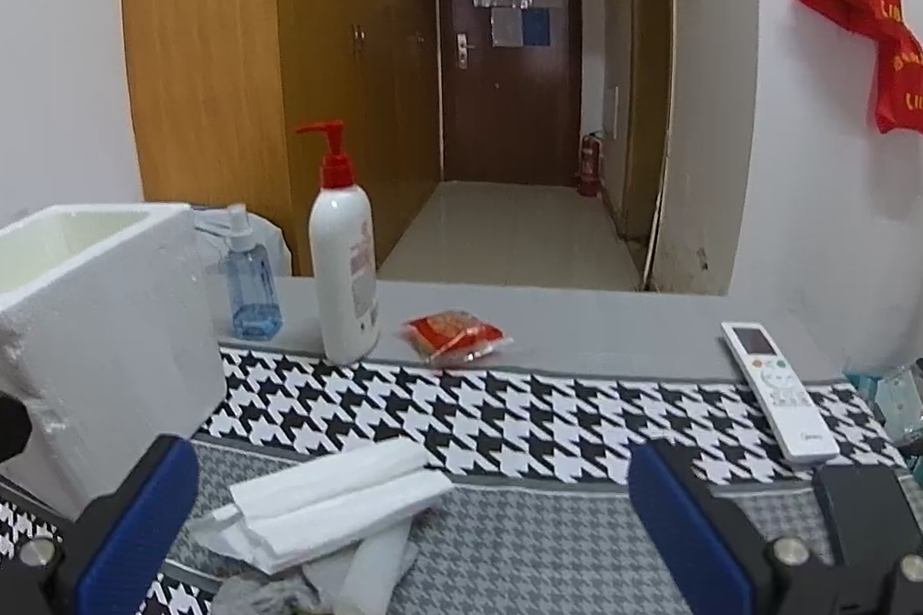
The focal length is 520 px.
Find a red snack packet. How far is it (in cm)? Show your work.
Pixel: (455, 337)
Endpoints: (411, 347), (501, 329)
Apparent span = sqrt((501 - 411)^2 + (347 - 329)^2) = 92 px
Real span: about 8.0 cm
Distance from the camera = focal length * real span / apparent span = 520 * 8.0 / 92 = 45.2 cm
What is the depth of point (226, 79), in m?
1.397
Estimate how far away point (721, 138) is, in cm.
126.6
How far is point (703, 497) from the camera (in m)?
0.079
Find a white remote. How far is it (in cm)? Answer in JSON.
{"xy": [782, 393], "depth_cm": 33.0}
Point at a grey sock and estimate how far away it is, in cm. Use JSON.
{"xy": [263, 601], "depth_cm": 19.3}
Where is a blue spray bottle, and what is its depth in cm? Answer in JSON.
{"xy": [252, 278], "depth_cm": 46.6}
